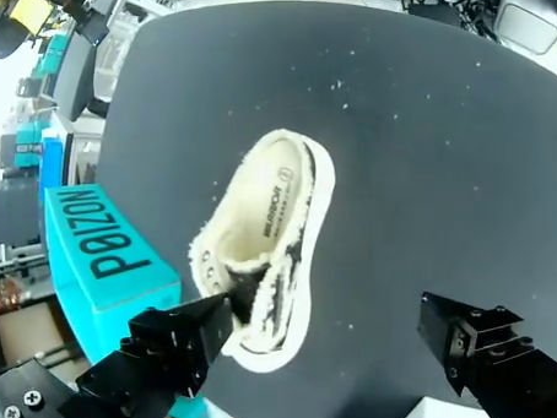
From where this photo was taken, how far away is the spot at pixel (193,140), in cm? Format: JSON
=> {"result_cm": 33.2}
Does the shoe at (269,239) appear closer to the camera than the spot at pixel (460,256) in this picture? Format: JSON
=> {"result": false}
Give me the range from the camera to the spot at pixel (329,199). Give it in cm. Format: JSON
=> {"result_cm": 24.1}
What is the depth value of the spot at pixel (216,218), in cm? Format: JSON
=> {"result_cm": 21.2}
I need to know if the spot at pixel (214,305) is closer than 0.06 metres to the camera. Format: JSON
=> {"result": false}
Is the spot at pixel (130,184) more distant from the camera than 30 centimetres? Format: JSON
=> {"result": true}
